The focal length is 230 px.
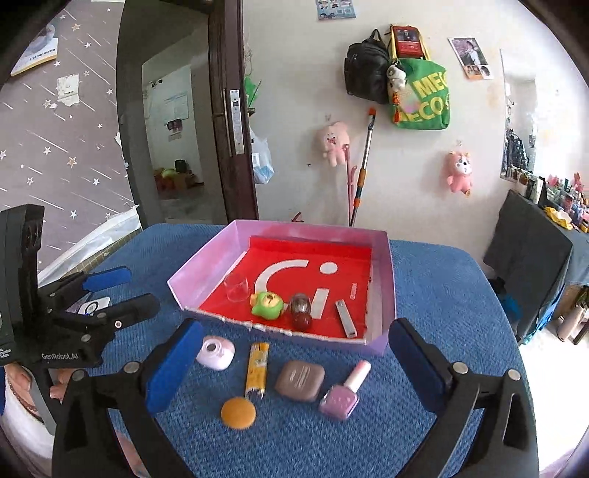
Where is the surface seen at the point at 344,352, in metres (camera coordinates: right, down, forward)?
(0.062, 0.122, 0.261)

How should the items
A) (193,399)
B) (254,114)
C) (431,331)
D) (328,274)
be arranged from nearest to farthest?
(193,399) < (431,331) < (328,274) < (254,114)

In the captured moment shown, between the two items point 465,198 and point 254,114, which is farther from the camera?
point 254,114

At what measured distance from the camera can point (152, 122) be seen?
3.540m

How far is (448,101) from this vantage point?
705 millimetres

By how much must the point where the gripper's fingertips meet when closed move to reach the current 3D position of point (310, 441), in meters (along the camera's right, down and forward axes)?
(0.014, 0.150, 0.039)

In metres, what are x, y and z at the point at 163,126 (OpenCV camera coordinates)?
(-2.721, -2.679, 3.527)

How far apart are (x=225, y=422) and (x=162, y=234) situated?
0.583 metres

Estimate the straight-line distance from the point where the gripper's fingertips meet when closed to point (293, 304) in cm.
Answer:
18.5

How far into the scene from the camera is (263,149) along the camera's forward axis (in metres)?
0.922

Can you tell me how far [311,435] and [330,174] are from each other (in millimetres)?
1267

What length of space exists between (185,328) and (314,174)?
1.303 m

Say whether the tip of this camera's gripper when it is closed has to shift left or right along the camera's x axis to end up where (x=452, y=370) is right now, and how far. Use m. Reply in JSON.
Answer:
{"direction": "right", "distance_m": 0.056}

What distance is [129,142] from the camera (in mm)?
1516

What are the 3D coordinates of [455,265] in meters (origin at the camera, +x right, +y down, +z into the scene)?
(0.338, 0.021, 0.389)

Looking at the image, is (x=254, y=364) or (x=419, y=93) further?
(x=419, y=93)

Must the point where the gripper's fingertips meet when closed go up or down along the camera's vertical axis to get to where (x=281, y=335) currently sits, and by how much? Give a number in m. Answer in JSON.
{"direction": "down", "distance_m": 0.061}

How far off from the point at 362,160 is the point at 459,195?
0.625m

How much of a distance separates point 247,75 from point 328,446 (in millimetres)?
1580

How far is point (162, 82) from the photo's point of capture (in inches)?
117.21

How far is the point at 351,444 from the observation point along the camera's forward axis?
161 mm

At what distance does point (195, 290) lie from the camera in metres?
0.351

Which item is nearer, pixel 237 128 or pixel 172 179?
pixel 237 128

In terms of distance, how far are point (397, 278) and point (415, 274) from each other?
4.2cm

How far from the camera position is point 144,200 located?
6.313 ft

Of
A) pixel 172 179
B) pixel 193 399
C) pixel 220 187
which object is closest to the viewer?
pixel 193 399

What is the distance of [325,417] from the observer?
19.1 cm
